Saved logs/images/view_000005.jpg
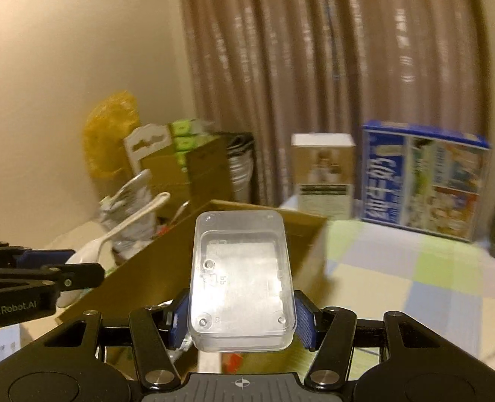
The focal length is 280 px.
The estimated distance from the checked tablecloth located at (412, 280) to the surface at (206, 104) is 179.3 centimeters.
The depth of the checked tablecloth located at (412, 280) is 42.3 centimeters.
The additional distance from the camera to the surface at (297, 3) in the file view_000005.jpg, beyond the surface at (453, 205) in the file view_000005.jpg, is 80.0 centimeters.
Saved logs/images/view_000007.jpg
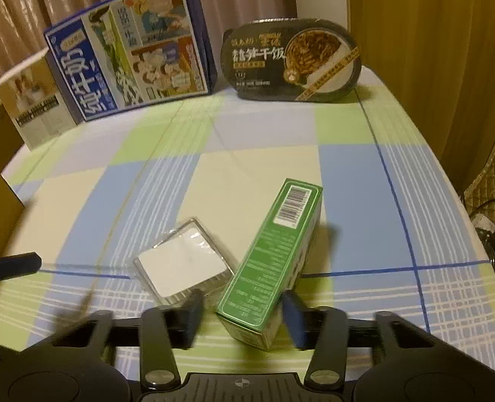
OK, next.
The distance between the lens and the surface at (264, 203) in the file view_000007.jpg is 28.0 centimeters.
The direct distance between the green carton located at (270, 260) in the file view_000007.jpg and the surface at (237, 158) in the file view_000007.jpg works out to 18.9 centimeters.
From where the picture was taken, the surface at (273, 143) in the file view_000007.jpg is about 34.6 centimeters away.
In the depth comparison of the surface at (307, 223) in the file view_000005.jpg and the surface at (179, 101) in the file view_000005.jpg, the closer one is the surface at (307, 223) in the file view_000005.jpg.
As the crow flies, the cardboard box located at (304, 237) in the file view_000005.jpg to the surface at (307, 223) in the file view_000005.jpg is 2.6 centimeters.
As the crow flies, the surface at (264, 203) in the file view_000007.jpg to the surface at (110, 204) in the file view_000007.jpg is 18.7 centimeters.
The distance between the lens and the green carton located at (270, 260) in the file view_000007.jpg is 17.0 centimeters.
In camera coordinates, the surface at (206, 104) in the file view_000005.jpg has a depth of 190.5 centimeters.
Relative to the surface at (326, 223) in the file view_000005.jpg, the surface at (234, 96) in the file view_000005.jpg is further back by 137.6 centimeters.
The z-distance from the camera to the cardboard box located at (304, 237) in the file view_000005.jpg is 43.1 centimeters.
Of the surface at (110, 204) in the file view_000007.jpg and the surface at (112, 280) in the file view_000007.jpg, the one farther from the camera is the surface at (110, 204) in the file view_000007.jpg.
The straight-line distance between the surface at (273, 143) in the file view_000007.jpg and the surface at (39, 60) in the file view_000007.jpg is 47.7 centimeters.
